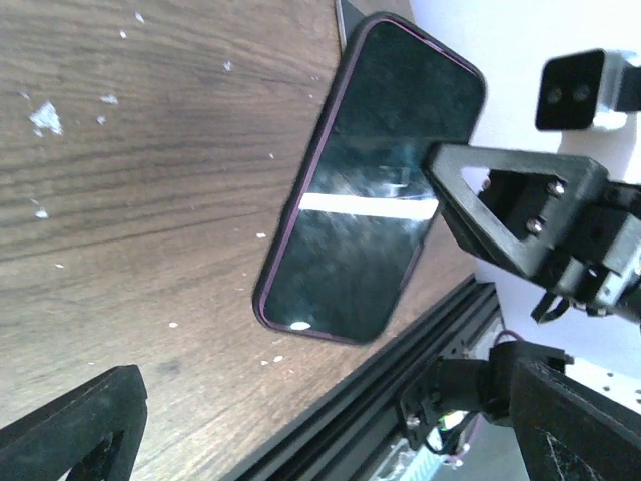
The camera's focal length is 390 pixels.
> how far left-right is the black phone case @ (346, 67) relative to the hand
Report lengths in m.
Right by 0.008 m
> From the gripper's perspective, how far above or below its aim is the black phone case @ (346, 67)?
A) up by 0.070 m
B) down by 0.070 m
A
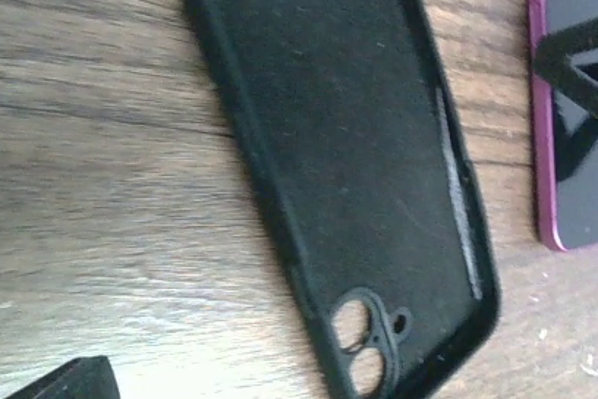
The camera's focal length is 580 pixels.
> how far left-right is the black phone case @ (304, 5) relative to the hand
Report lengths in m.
Left by 0.017 m
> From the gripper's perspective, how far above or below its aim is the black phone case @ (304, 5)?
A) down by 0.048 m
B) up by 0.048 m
B
